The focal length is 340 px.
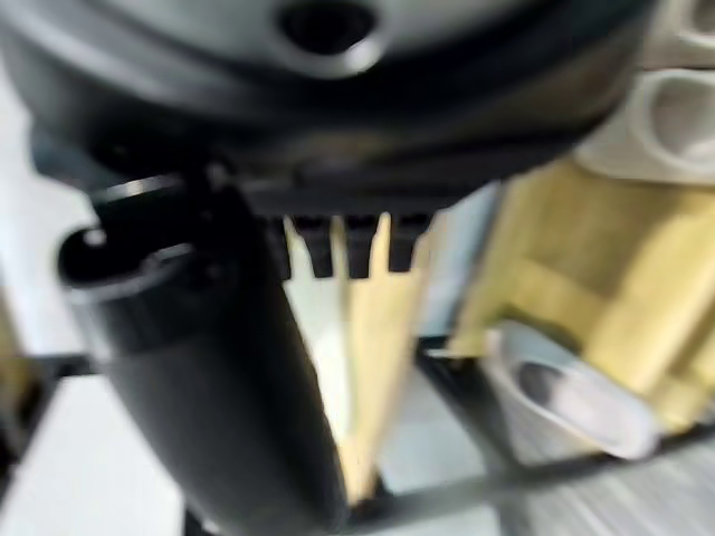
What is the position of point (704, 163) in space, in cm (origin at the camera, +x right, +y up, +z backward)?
(35.1, 11.8, -33.2)

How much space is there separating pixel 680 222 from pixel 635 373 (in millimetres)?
193

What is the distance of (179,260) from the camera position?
0.180ft

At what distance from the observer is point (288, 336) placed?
2.76 inches

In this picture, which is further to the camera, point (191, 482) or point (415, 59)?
point (191, 482)

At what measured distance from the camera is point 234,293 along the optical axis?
59 millimetres

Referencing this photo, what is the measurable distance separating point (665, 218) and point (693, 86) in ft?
0.48

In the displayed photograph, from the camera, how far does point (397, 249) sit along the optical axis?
0.12m

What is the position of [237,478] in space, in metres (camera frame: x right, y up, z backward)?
(-0.025, -0.042, -0.070)

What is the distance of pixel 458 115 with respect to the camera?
0.05 m

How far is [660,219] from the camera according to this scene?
0.40m

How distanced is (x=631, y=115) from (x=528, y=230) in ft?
0.67

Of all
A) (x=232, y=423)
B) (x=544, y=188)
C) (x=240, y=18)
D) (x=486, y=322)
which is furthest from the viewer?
(x=486, y=322)

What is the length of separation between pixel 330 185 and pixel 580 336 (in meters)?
0.57

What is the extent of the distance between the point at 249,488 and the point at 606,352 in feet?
1.79

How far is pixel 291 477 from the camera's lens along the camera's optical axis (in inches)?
2.95

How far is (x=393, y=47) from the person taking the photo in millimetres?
43

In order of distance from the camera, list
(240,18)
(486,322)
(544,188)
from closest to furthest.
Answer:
(240,18), (544,188), (486,322)

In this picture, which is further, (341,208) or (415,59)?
(341,208)

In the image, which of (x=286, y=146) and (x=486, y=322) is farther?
(x=486, y=322)

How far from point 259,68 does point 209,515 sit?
3.48 inches

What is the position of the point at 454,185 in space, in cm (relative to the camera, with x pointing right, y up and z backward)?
(1.9, 1.8, -6.5)

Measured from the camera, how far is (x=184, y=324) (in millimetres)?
56
